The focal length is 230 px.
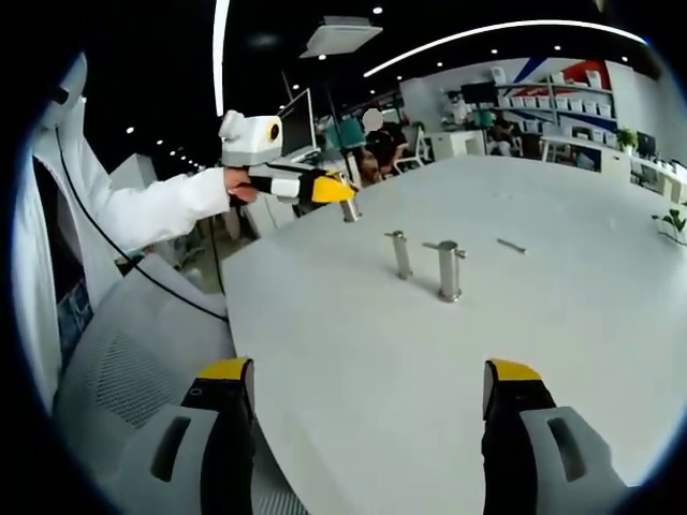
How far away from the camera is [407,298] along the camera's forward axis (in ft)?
0.835

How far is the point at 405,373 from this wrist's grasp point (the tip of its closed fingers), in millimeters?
70

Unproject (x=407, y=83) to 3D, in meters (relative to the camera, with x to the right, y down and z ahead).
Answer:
(1.253, -4.441, 4.259)

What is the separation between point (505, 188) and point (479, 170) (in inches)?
9.62

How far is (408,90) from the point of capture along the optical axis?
14.364 feet

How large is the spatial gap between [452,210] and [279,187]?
340mm

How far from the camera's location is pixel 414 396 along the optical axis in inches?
6.05

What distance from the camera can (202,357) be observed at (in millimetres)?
220

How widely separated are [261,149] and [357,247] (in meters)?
0.228

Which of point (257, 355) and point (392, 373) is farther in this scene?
point (257, 355)

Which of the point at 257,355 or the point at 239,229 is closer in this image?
the point at 257,355

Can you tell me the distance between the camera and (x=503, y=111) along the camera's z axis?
3495 mm

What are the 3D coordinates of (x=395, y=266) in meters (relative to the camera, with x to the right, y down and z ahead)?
(0.054, 0.006, 0.316)

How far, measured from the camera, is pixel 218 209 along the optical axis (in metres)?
0.277

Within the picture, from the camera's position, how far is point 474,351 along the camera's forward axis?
0.170 meters

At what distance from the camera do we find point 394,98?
175.75 inches

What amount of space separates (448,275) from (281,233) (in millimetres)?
485

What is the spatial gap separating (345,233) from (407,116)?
576.0 centimetres

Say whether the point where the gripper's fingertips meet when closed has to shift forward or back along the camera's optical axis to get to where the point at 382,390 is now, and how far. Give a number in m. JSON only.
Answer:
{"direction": "forward", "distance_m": 0.041}

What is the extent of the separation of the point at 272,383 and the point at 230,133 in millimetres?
286

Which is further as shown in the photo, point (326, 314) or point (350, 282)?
point (350, 282)

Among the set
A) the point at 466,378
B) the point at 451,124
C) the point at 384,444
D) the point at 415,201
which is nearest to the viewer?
the point at 384,444

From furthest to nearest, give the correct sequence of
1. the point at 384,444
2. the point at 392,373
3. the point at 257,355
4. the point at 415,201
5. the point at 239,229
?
the point at 239,229 > the point at 415,201 > the point at 257,355 > the point at 392,373 > the point at 384,444

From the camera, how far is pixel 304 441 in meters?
0.137

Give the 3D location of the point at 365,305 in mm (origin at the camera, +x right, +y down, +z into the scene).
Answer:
(10, 50, 265)

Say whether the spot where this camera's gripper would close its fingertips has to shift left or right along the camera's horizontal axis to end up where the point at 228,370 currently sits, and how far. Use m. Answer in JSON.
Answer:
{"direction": "left", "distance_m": 0.067}

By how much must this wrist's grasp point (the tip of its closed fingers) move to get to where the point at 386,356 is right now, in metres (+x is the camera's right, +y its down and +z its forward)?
(0.024, 0.024, 0.070)
